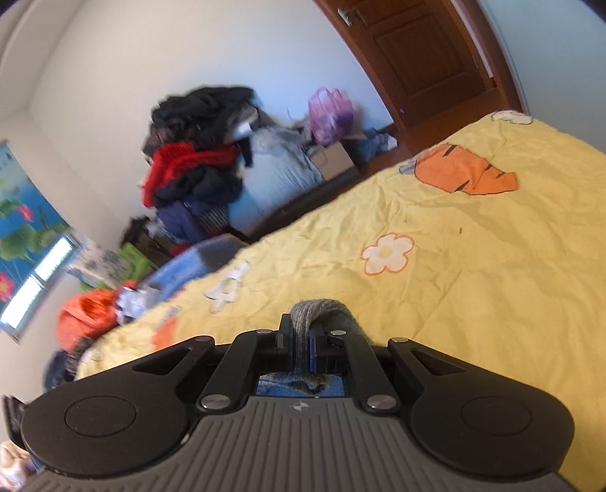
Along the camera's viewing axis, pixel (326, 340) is 0.10 meters out.
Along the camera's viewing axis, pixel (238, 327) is 0.38 meters out.
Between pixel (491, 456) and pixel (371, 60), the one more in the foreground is pixel (491, 456).
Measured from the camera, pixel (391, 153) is 1.65 meters away.
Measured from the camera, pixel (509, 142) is 0.28 meters away.
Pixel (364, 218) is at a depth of 0.38 meters.
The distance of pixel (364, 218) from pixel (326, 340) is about 0.30 meters.
